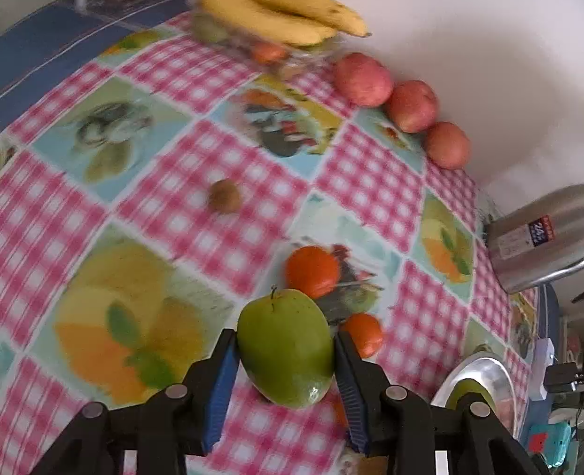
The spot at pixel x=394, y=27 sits 31cm from the camera.
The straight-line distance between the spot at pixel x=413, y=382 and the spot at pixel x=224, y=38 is 44cm.
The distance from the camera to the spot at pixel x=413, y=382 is 23cm.
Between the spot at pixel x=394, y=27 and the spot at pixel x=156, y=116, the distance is 33cm.
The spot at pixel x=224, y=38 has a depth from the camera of 29cm.
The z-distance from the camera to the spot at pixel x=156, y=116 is 23cm.
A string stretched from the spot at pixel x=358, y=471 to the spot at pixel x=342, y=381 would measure 17cm.
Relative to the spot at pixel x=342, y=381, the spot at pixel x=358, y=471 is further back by 8cm.
